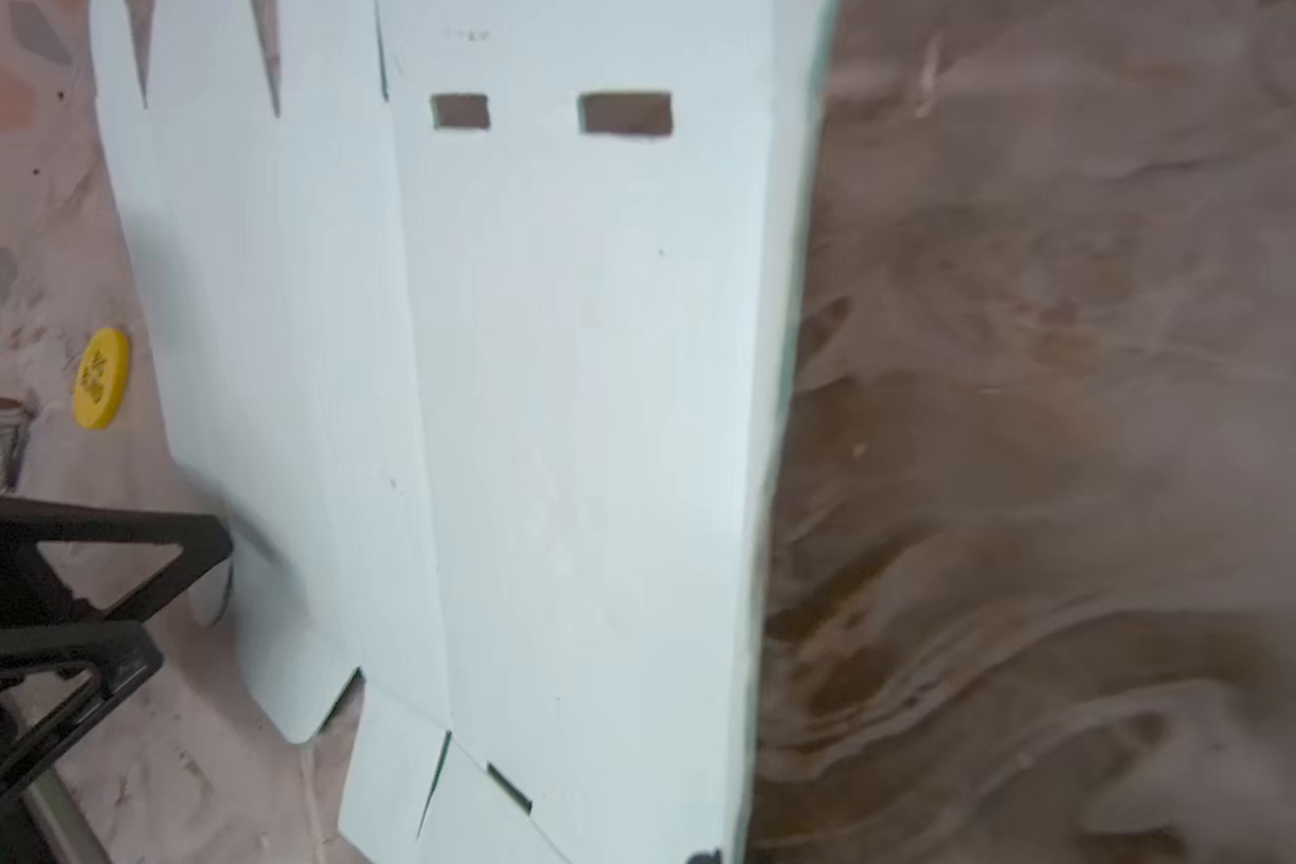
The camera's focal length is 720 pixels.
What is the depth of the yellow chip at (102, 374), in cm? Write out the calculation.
True size ≈ 4.9 cm
Edges: (87, 427), (116, 329)
Size in the image = √((116 - 87)² + (427 - 329)²) = 102 px
Distance = focal length · true size / size in the image = 720 · 4.9 / 102 = 34.6 cm
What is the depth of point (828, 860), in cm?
14.1
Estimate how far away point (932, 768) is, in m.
0.133
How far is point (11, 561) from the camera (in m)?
0.242
